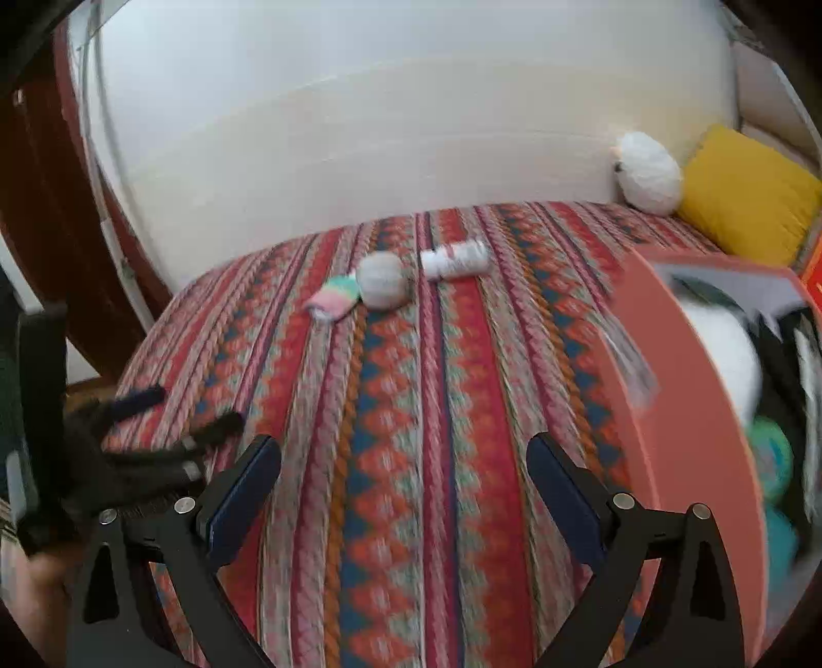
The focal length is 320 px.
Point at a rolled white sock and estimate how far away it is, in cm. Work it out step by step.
Pixel: (455, 259)
Endpoints: (422, 268), (491, 253)
Apparent size = sqrt((491 - 422)^2 + (268 - 253)^2) = 71 px
Actual size: about 8.9 cm
Distance from the camera = focal length * actual size / apparent size = 320 * 8.9 / 71 = 40.1 cm
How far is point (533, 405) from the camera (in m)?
0.263
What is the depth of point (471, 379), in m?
0.294
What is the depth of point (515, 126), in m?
0.467
